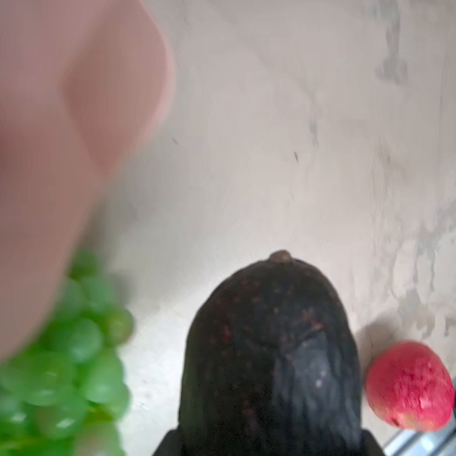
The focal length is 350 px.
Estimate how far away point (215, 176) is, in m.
0.205
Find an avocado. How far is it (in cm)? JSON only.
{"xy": [269, 363], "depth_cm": 7.0}
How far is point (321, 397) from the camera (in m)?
0.071
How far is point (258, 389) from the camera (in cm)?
7.0
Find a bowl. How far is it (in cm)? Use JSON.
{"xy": [22, 211], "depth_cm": 13.7}
